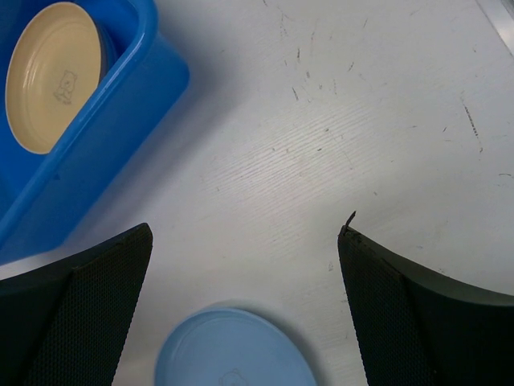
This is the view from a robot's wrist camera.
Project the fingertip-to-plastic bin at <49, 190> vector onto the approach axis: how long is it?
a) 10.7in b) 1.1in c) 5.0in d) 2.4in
c) 5.0in

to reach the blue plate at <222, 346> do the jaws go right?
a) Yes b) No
b) No

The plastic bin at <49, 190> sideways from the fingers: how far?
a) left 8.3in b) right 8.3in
a) left 8.3in

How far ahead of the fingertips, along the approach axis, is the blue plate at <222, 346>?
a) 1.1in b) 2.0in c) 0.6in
c) 0.6in

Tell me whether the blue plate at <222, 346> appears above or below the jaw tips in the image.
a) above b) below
b) below

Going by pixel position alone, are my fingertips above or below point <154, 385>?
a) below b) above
b) above

